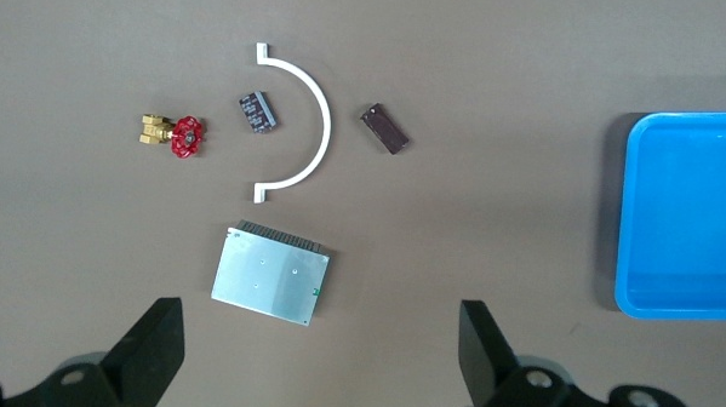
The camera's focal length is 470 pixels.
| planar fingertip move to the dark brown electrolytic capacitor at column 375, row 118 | Right by 0.04 m; up by 0.06 m. |
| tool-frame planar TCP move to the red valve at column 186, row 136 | Left by 0.19 m; up by 0.04 m. |
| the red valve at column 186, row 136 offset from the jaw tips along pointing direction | 0.41 m. |
